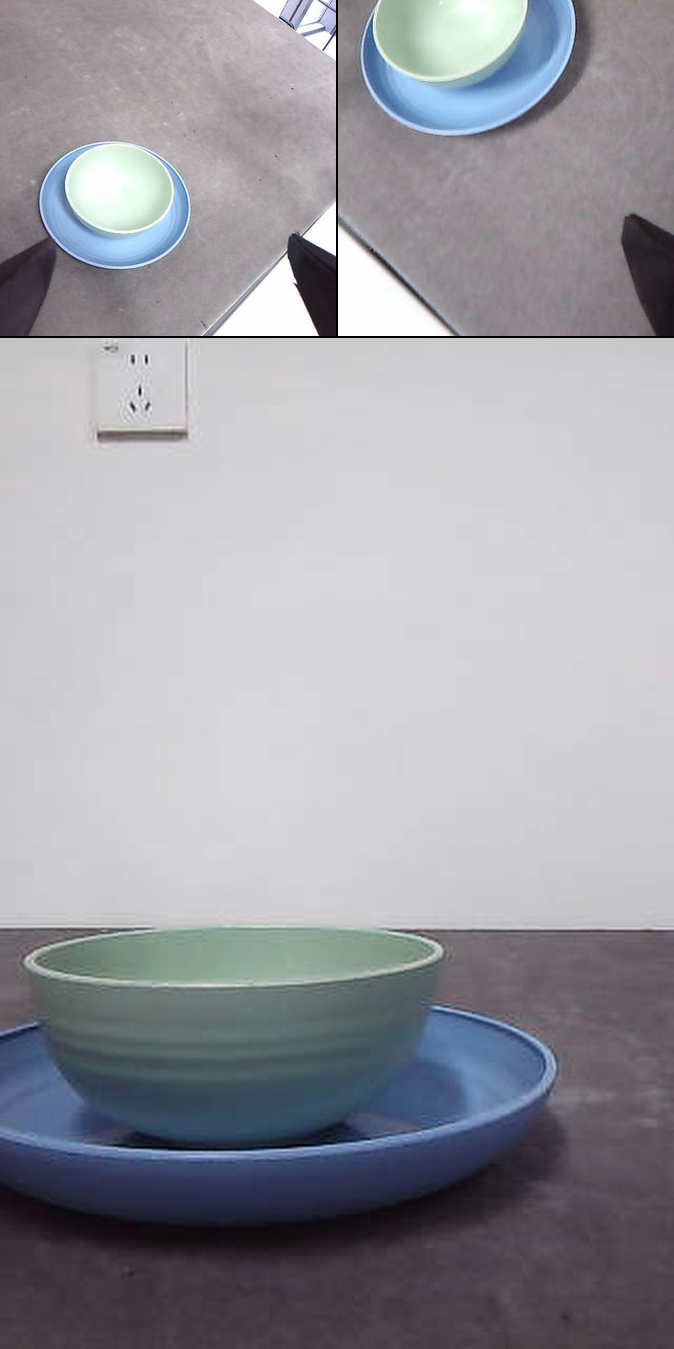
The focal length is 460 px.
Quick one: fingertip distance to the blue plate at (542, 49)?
31.3 centimetres
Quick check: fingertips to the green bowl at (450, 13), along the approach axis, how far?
34.7 centimetres
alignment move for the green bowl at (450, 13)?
left 0.3 centimetres, up 0.6 centimetres
